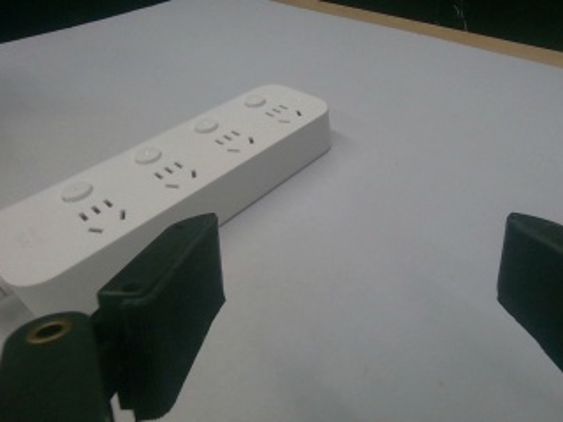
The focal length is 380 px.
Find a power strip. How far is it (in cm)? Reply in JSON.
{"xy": [60, 241], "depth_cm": 17.6}
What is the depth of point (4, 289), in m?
0.173
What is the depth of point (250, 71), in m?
0.397
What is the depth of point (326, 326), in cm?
17.5
